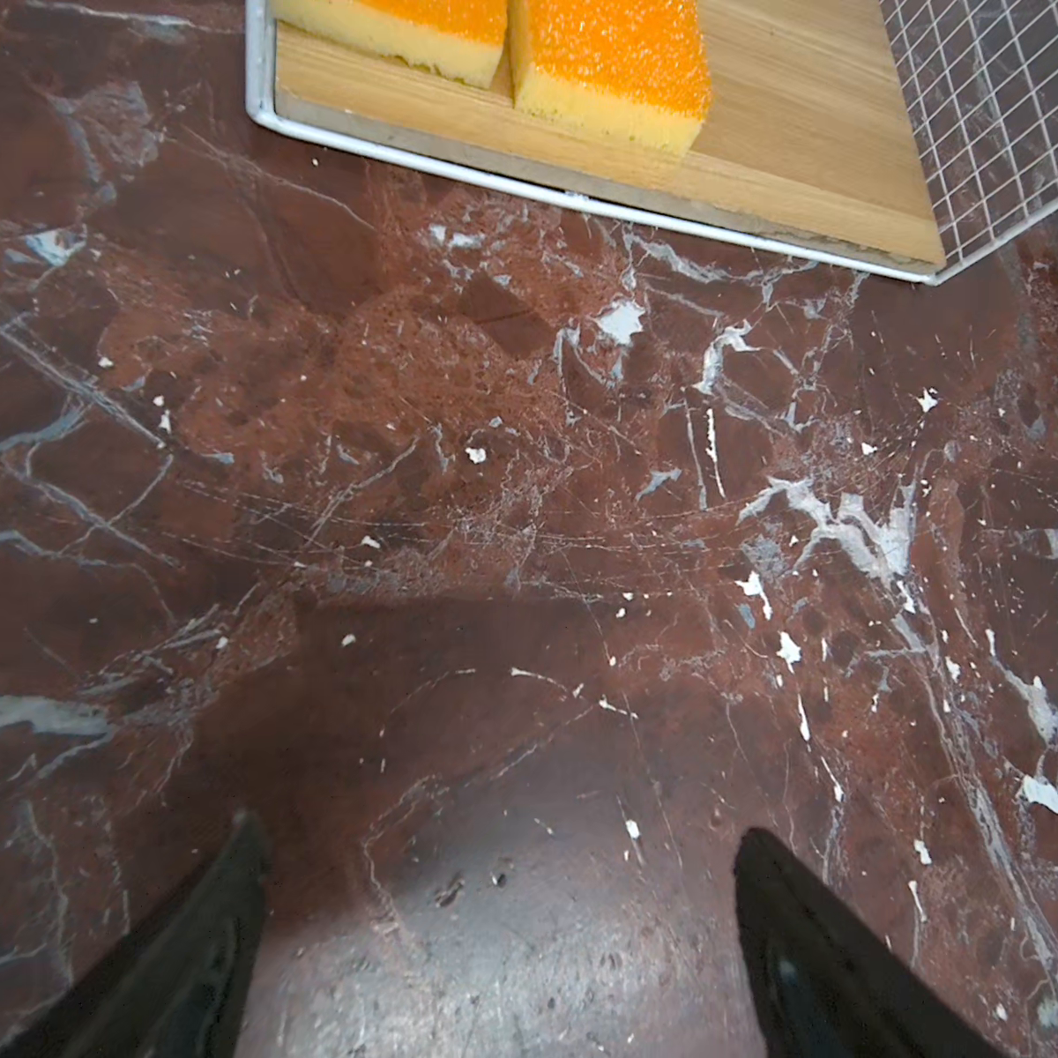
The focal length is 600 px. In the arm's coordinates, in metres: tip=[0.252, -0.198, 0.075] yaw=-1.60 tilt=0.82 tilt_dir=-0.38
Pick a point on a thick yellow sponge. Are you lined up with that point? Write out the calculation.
Thick yellow sponge: at (610, 60)
Spot straight below the gripper: (401, 809)
Offset right in the image: about 0.052 m
Offset up in the image: about 0.219 m
Image right, in the arm's axes = (cos(yaw), sin(yaw)) = (cos(-1.60), sin(-1.60)) = (-0.029, -1.000)
Image up, in the arm's axes = (-sin(yaw), cos(yaw)) = (1.000, -0.029)
Move = offset right * image right + offset up * image up = 0.052 * (-0.029, -1.000) + 0.219 * (1.000, -0.029) = (0.217, -0.058) m
Target = tip + move = (0.252, -0.198) + (0.217, -0.058) = (0.469, -0.256) m
Length of the move = sqrt(0.217^2 + (-0.058)^2) = 0.225 m
Lined up (within 0.02 m)? 0.225 >= 0.02, so no
